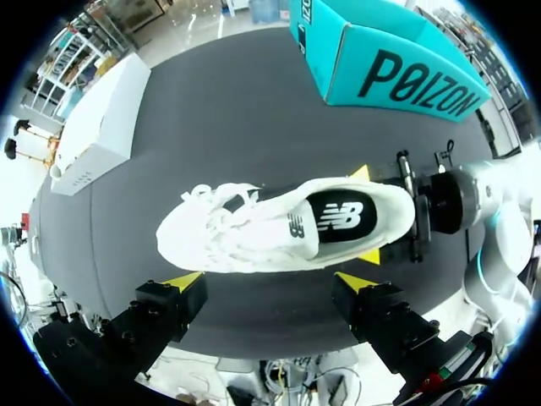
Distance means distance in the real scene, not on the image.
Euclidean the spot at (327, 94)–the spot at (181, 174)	26 cm.
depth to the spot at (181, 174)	26 cm.
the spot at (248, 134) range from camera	25 cm.
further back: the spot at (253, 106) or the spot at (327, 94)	The spot at (253, 106).
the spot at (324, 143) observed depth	24 cm.
